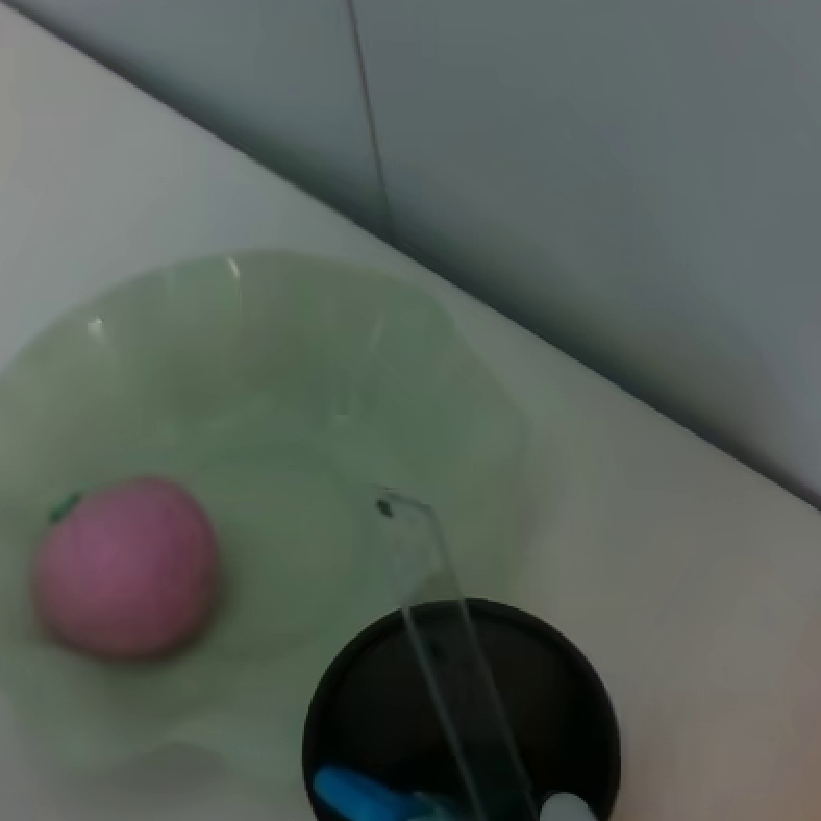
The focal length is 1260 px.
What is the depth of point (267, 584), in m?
0.48
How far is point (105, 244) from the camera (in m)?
0.61
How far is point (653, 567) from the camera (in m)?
0.47
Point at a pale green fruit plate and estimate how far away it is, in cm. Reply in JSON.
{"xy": [278, 380], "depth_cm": 52.2}
